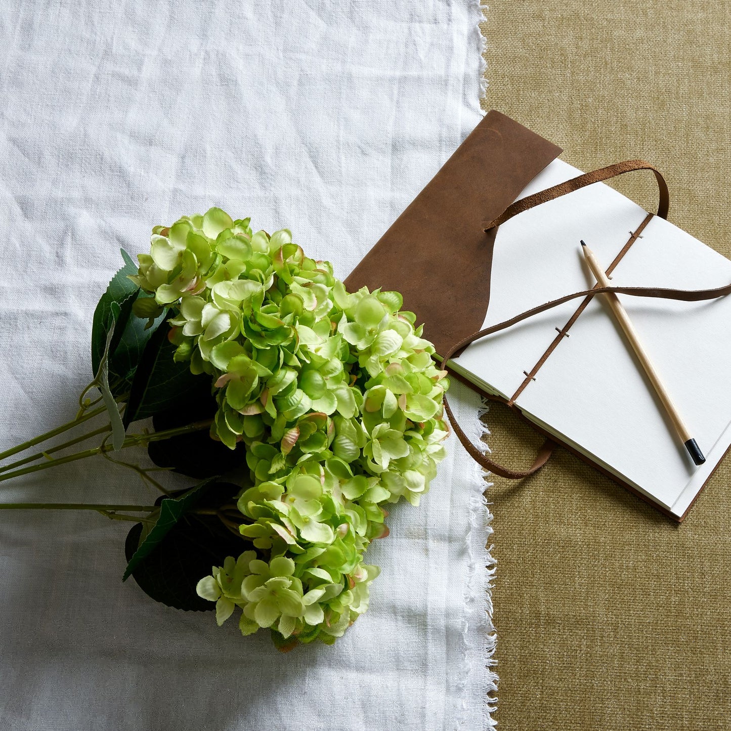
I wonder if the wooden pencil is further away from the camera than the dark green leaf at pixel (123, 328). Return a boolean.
True
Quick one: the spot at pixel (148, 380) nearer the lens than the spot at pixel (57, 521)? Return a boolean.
True
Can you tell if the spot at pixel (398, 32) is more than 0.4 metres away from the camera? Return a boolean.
True
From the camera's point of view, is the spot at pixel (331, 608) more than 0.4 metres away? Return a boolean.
True
